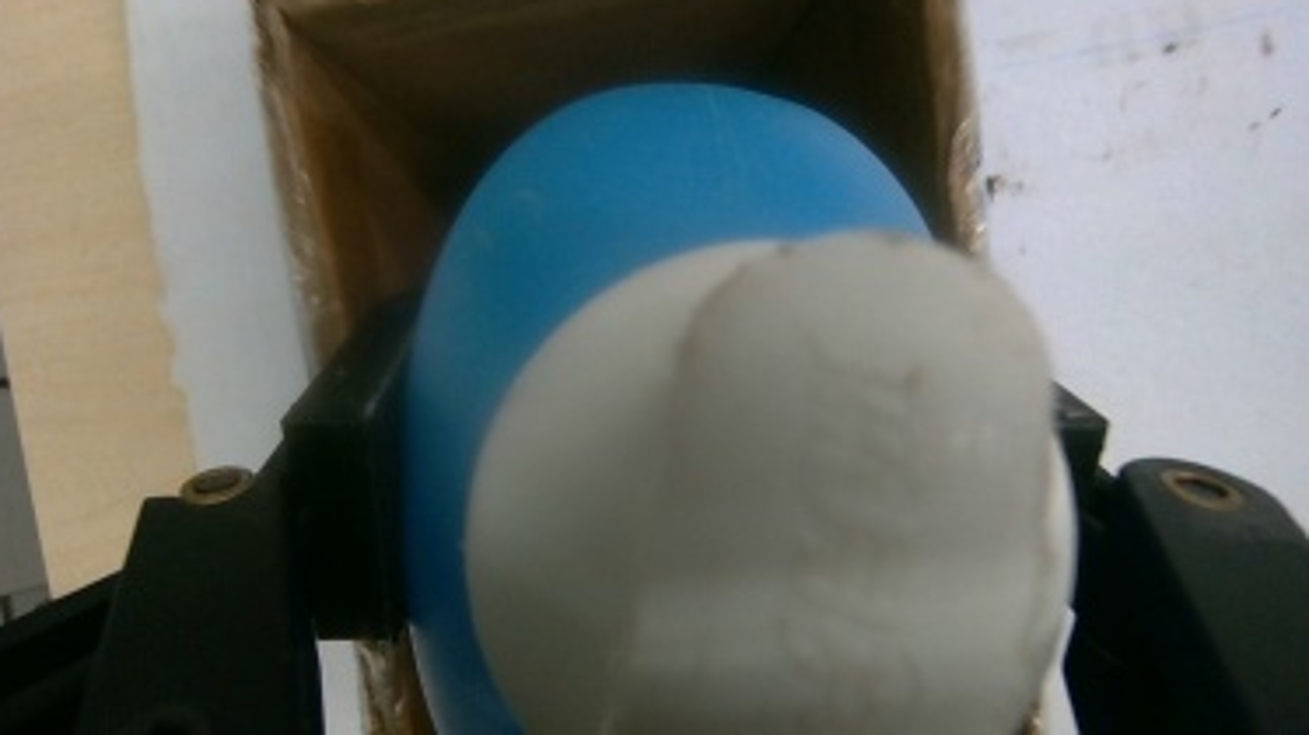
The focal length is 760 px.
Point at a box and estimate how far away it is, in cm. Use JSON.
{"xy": [460, 8], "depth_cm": 11.8}
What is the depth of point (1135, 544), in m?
0.07
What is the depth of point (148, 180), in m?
0.29
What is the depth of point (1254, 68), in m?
0.26
